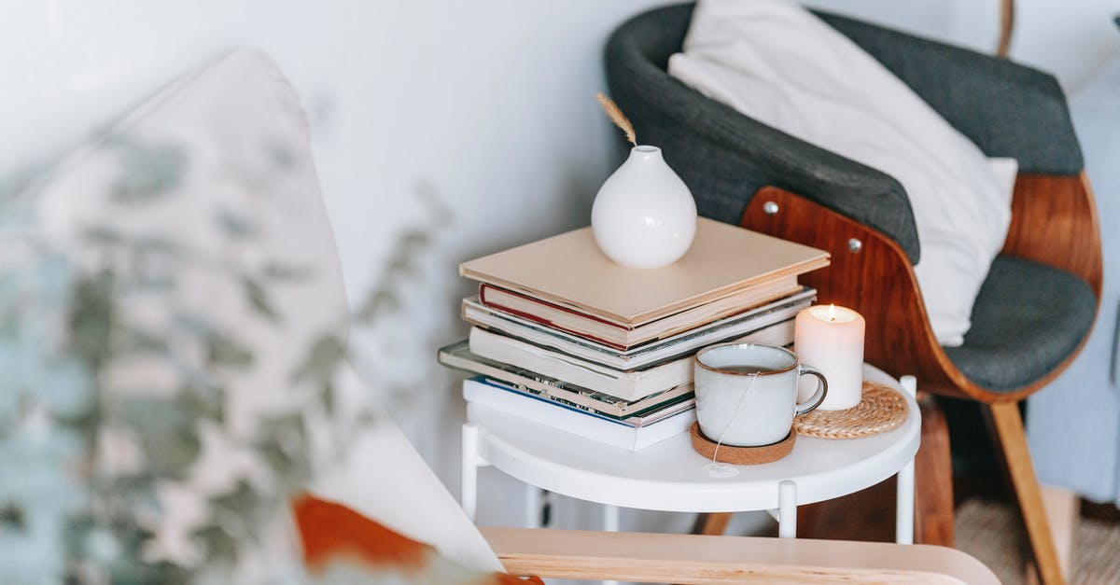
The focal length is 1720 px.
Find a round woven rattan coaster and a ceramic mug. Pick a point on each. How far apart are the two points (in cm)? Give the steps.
Round woven rattan coaster: at (858, 416), depth ≈ 155.8 cm
Ceramic mug: at (750, 393), depth ≈ 144.5 cm
Gap in the image plane ≈ 11.4 cm
Depth gap = 155.8 - 144.5 = 11.3 cm
Total distance = √(gap in the image plane² + depth gap²) = √(11.4² + 11.3²) = 16.1 cm
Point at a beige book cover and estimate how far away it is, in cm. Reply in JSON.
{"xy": [644, 288], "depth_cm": 154.2}
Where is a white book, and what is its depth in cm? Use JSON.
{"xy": [640, 352], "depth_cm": 149.0}
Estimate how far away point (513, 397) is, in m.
1.573
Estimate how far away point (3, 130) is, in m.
1.208
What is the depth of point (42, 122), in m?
1.234
